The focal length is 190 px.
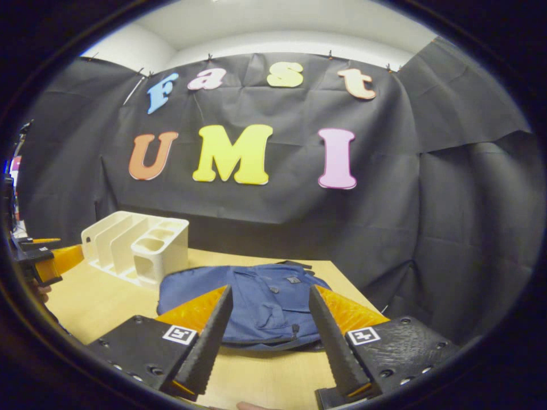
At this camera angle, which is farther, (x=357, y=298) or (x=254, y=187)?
(x=254, y=187)

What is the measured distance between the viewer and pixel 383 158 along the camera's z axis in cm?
72.0

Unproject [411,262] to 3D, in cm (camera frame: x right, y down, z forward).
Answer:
(66.9, 28.9, 67.8)

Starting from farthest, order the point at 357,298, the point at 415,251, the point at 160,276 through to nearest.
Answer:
the point at 415,251 > the point at 357,298 > the point at 160,276

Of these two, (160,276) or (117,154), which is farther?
(117,154)

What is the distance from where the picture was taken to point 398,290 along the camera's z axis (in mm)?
710

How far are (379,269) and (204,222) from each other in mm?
864

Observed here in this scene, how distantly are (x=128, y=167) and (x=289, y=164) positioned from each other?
36.52 inches

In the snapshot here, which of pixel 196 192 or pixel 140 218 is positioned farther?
pixel 196 192

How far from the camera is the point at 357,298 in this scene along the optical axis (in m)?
0.483

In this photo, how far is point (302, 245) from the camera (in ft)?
2.656

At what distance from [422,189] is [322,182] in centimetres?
47.2

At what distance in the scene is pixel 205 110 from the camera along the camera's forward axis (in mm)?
824

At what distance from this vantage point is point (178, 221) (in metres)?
0.601

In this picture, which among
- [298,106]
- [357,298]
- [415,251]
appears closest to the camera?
[357,298]

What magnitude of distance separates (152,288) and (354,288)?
65.7 cm

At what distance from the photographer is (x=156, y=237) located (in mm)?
520

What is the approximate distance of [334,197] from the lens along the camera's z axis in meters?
0.754

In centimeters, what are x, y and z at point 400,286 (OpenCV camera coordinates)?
(65.7, 45.0, 70.6)

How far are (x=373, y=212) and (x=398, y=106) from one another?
0.644m

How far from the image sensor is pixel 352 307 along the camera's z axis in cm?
9.5

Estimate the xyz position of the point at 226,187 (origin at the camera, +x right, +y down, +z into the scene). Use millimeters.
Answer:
(-205, -90, 806)

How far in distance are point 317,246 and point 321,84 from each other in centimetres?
93.5
